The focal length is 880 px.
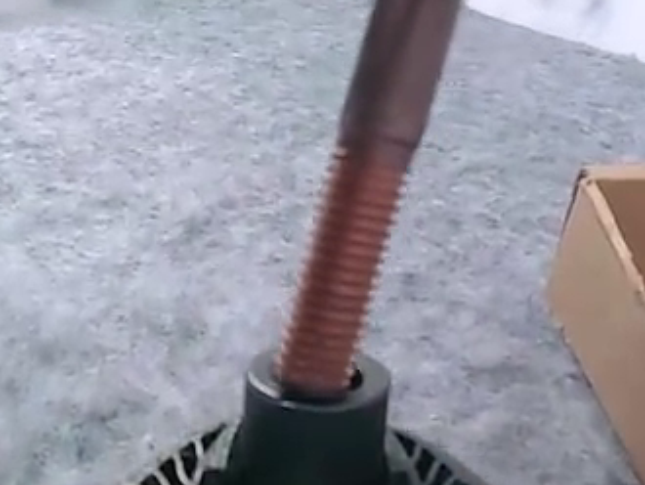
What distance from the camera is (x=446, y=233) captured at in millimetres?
268

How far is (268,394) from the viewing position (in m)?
0.11

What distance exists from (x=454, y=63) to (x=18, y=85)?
0.18m

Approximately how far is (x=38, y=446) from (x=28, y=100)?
17.4 cm

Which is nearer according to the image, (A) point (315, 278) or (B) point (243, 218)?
(A) point (315, 278)

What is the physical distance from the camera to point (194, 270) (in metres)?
0.24

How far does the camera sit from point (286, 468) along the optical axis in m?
0.11

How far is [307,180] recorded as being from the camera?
11.42 inches

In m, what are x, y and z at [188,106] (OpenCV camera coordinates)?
(-0.050, -0.051, 0.333)

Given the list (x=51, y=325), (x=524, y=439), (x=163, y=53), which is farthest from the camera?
(x=163, y=53)

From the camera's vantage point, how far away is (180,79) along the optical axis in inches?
13.84

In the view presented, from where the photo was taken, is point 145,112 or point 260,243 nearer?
point 260,243

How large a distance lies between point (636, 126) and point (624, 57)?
7.6 centimetres

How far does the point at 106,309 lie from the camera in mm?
229

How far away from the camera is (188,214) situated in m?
0.27

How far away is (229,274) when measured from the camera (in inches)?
9.64

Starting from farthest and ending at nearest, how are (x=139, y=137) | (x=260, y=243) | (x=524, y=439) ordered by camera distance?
(x=139, y=137)
(x=260, y=243)
(x=524, y=439)

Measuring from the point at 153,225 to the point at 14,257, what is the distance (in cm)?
3.9

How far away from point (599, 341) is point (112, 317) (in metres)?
0.12

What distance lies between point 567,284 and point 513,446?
47 millimetres

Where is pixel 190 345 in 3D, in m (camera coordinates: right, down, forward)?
(-0.033, 0.025, 0.219)

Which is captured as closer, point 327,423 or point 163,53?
point 327,423

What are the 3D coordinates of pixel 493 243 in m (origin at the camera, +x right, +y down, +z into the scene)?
(0.052, 0.000, 0.265)
